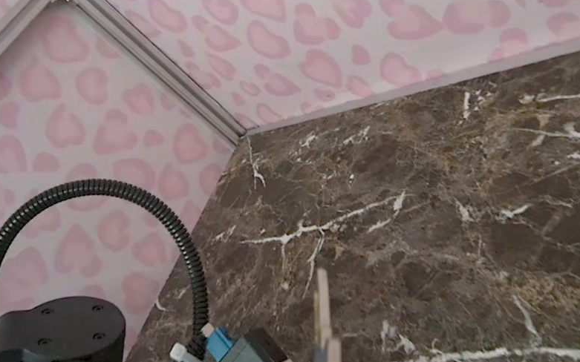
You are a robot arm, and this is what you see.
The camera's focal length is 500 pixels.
* **measured distance the spot at pixel (166,189) to the spot at pixel (131,233) (millimetres):** 92
* **farther from viewpoint the spot at pixel (541,5) vs the spot at pixel (131,233):** spot at pixel (131,233)
* **the spot at pixel (163,133) distance to camera (millimetres):** 910
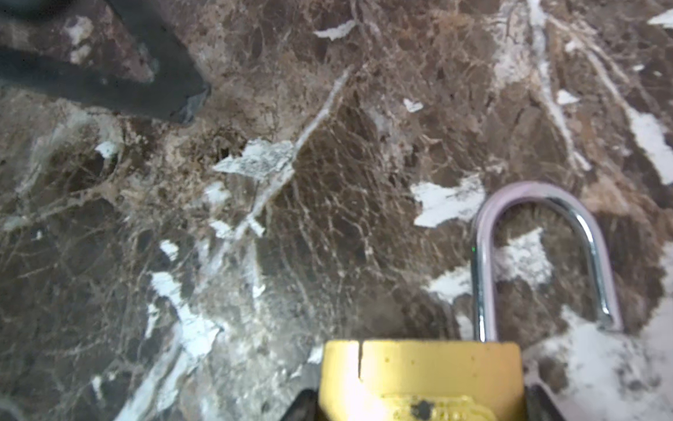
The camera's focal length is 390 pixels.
* **measured distance the spot at pixel (264,108) to the spot at pixel (651,10) (millimetres):** 146
* **farther from viewpoint the spot at pixel (651,10) vs the spot at pixel (344,363):** spot at pixel (651,10)
* **the spot at pixel (295,365) distance to camera (millimetres):** 117
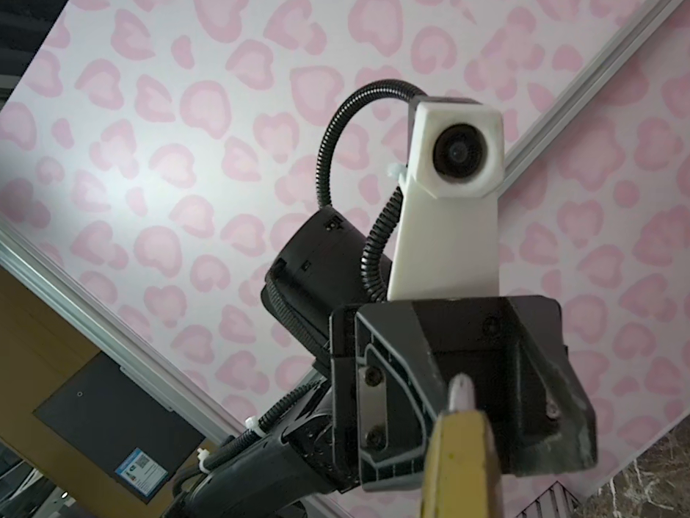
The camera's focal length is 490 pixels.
* **measured distance the spot at pixel (249,267) to the spot at pixel (281,206) (millimetres):** 99
* **the spot at pixel (249,267) distance to camera (millimetres):** 759
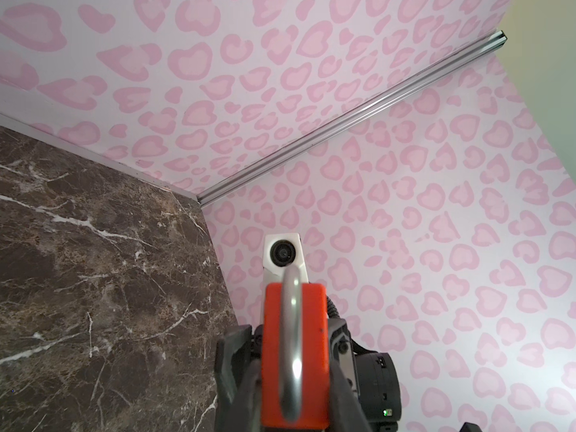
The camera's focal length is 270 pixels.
* **measured distance the spot at pixel (153,47) to the spot at pixel (454,399) (millimetres):** 941
* **the spot at pixel (268,31) distance to camera (millimetres):** 464
